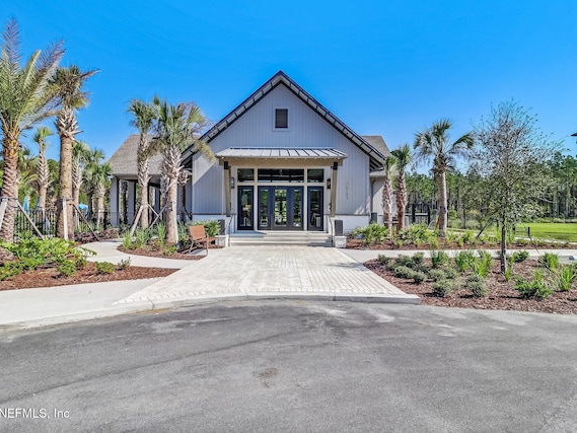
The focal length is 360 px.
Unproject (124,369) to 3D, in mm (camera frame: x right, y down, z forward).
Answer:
(-1839, 1712, 3945)

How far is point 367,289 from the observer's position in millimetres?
7769

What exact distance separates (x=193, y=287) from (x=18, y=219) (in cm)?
1301

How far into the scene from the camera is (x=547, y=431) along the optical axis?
2.90m

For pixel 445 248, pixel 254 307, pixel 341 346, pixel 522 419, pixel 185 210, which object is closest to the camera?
pixel 522 419

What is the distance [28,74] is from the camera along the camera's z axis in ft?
33.5

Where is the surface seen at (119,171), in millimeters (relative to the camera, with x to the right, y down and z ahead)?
(-11929, -3146, 24808)

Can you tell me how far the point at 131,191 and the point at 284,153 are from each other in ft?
46.6

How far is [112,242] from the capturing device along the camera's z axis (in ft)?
53.2

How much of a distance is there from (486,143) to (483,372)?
25.0 ft

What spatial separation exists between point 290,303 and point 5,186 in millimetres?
8672

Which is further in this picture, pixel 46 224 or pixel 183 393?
pixel 46 224

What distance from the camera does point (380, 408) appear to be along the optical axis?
3185mm

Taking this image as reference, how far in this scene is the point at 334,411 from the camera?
10.3 feet

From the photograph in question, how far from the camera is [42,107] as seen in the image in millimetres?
11141

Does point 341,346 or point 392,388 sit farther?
point 341,346

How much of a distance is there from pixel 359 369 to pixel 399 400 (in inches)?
27.0

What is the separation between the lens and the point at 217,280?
8.58 m

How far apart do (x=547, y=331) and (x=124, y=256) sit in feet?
39.3

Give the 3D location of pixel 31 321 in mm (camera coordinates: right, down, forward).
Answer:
(-3964, 1627, 5418)

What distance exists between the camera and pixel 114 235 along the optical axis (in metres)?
19.3

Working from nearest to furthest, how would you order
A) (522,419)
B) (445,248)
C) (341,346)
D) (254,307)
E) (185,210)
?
(522,419)
(341,346)
(254,307)
(445,248)
(185,210)
